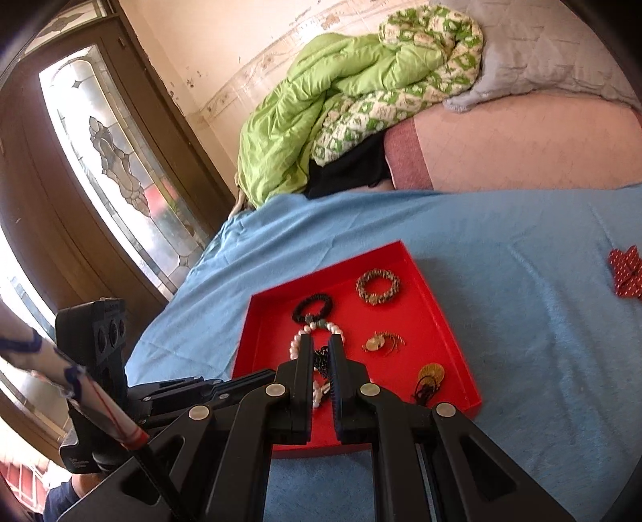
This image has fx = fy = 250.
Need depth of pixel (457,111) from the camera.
Roughly 35.2cm.
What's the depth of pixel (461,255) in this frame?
Roughly 29.1cm.
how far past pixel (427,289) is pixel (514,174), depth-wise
Roughly 9.8cm.
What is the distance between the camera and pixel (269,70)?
Roughly 67.4cm.
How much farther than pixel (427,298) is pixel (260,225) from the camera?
Roughly 41.8cm.
